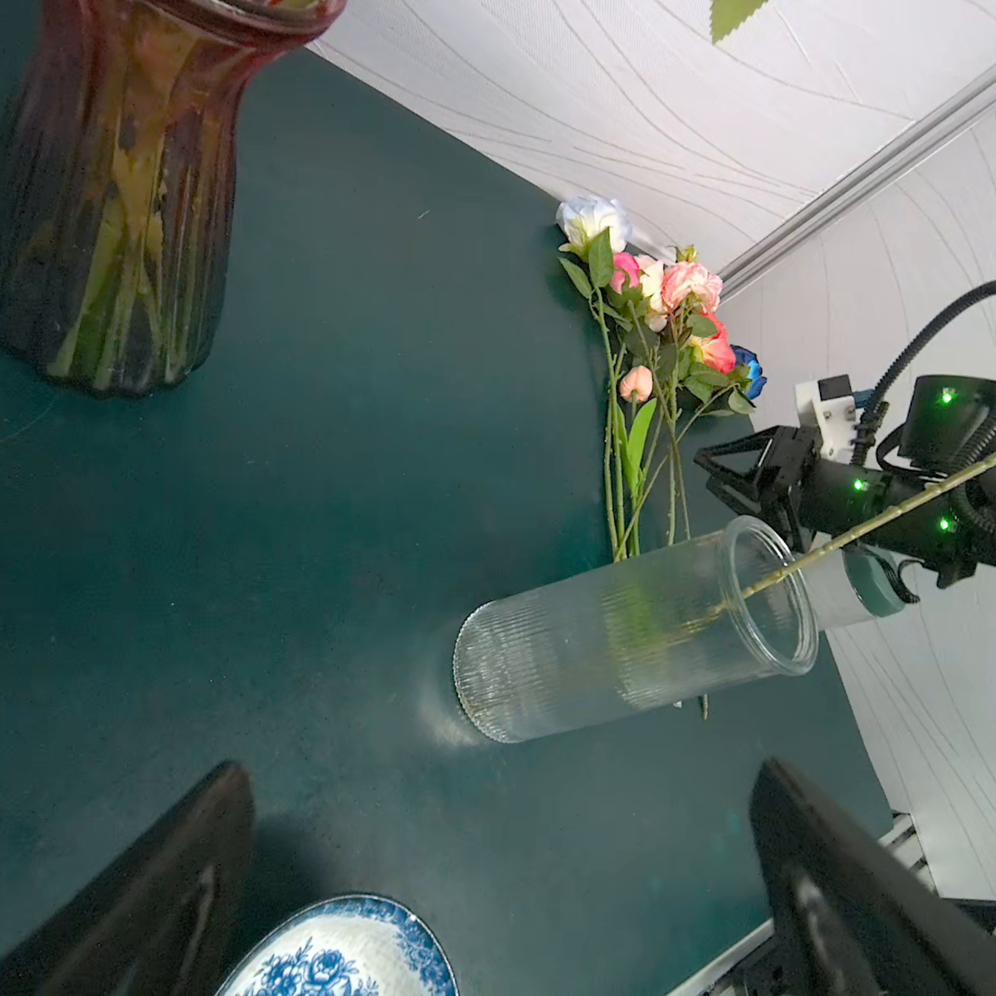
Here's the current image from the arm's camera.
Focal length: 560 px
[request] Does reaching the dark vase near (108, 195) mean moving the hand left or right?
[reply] Left
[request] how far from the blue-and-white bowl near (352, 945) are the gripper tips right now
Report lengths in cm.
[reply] About 22.1 cm
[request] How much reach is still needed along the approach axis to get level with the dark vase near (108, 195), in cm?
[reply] About 17.6 cm
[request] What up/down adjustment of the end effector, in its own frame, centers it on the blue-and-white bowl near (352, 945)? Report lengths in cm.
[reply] 19.8 cm down
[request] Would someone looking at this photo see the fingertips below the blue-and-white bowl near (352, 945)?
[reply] No
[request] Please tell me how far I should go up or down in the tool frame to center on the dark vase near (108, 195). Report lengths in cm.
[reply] 8.3 cm up
